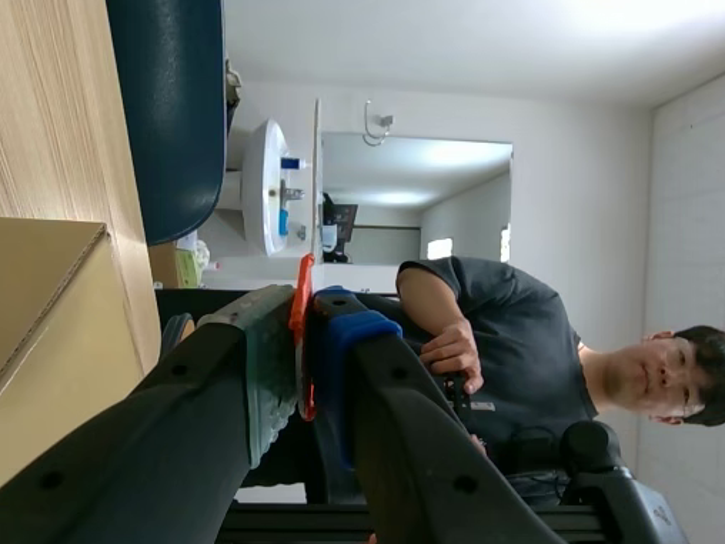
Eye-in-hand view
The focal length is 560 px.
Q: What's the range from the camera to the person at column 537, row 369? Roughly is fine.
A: In camera coordinates, the person at column 537, row 369 has a depth of 110 centimeters.
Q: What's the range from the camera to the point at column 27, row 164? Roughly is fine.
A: In camera coordinates, the point at column 27, row 164 has a depth of 33 centimeters.
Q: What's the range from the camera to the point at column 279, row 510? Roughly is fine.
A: In camera coordinates, the point at column 279, row 510 has a depth of 86 centimeters.
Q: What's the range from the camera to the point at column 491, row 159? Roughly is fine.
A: In camera coordinates, the point at column 491, row 159 has a depth of 288 centimeters.
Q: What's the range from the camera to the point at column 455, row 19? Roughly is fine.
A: In camera coordinates, the point at column 455, row 19 has a depth of 208 centimeters.
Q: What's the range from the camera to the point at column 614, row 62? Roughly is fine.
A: In camera coordinates, the point at column 614, row 62 has a depth of 235 centimeters.
